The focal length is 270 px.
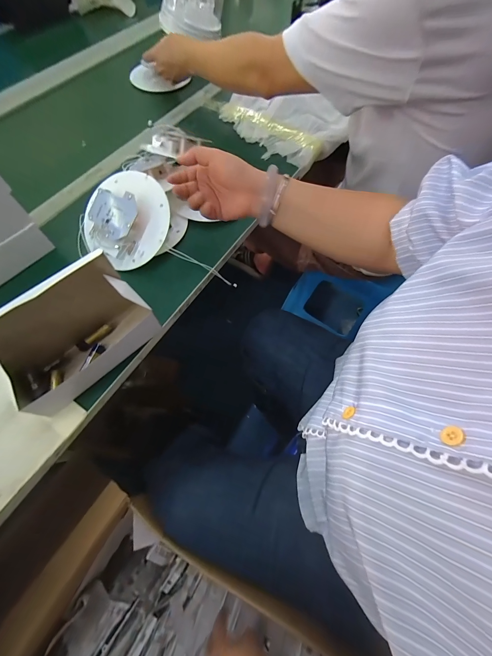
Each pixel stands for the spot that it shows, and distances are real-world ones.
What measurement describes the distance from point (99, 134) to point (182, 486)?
0.971 m

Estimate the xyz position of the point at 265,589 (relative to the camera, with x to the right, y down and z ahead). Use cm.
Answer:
(2.8, 37.3, 38.1)

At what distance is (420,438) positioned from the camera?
0.567 feet

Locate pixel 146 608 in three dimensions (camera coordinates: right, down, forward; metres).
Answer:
(-0.186, 0.522, 0.497)

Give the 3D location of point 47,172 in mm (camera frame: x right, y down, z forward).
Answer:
(-562, -441, 755)

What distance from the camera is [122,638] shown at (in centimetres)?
49.1

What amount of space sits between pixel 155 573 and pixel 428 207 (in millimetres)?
699

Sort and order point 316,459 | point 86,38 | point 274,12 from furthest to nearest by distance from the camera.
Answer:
point 274,12
point 86,38
point 316,459

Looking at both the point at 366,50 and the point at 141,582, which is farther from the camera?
the point at 141,582

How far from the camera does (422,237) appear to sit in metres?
0.264

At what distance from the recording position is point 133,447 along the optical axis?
71.5 cm

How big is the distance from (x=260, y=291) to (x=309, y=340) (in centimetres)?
68.6

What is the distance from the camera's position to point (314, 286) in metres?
1.006

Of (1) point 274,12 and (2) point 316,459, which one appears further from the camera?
(1) point 274,12

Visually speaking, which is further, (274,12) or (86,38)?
(274,12)

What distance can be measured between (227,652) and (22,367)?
0.424 m

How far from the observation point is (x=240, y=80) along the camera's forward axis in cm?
47.2

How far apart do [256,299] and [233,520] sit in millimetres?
917

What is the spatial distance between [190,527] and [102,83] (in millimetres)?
1043

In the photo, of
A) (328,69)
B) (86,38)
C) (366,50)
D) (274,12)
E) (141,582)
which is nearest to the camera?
(366,50)

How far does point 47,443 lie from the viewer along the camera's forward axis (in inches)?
12.36

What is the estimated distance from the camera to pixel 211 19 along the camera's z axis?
0.643 m

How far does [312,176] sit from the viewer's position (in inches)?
27.85
